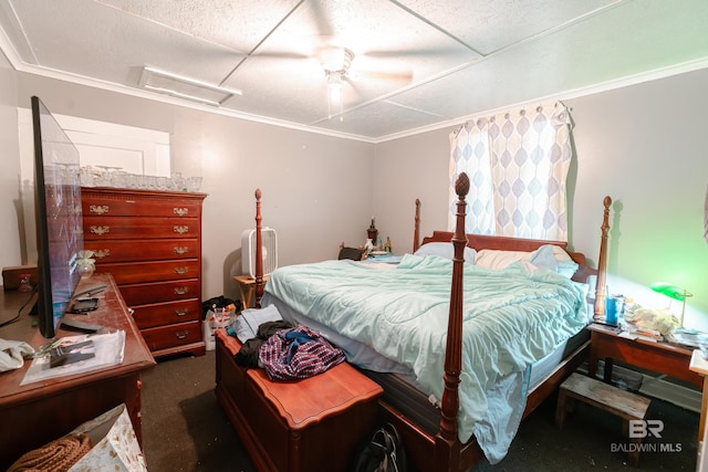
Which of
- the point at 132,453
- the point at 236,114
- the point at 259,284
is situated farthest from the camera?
the point at 236,114

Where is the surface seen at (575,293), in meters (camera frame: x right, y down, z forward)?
(1.62, 0.42, 2.30)

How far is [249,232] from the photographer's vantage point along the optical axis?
3367mm

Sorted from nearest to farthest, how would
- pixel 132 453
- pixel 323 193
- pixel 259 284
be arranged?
pixel 132 453
pixel 259 284
pixel 323 193

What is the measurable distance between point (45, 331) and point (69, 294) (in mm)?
420

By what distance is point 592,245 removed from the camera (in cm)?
274

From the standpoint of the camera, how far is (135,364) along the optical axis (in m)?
1.03

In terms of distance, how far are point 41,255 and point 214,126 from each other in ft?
9.02

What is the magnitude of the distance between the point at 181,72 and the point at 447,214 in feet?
9.84

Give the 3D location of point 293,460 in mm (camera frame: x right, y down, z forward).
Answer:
(-253, 941, 1325)

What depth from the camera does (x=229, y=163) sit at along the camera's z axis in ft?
11.6

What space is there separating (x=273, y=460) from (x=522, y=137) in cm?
328

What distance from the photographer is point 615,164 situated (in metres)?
2.59

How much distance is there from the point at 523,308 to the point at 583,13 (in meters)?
1.63

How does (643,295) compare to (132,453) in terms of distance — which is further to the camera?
(643,295)

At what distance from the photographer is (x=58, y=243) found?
49.3 inches

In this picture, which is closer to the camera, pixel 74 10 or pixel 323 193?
pixel 74 10

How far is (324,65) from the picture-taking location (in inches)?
87.1

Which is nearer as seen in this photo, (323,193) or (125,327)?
(125,327)

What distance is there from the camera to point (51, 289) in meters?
1.06

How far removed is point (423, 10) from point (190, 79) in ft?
6.50

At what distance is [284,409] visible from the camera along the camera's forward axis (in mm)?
1390

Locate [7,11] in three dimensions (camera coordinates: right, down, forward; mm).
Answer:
(-1940, -1256, 1769)
